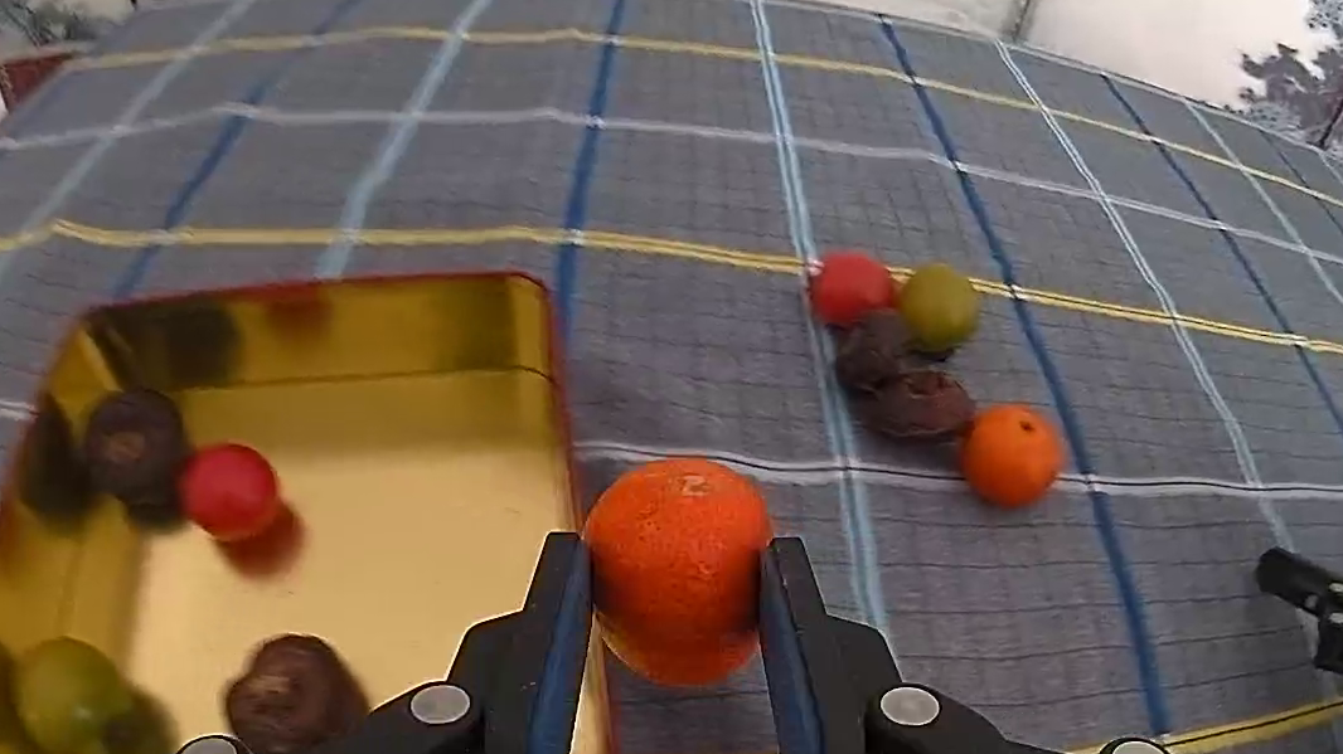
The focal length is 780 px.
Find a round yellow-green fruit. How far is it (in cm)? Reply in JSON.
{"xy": [935, 302], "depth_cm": 28.9}
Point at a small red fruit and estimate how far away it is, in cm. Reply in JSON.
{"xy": [852, 285], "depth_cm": 30.0}
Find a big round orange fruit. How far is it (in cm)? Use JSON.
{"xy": [677, 535], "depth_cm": 12.0}
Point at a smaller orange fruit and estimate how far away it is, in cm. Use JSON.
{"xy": [1013, 456], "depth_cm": 24.8}
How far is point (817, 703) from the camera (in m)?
0.077
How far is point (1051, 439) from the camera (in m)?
0.252
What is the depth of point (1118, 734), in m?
0.201
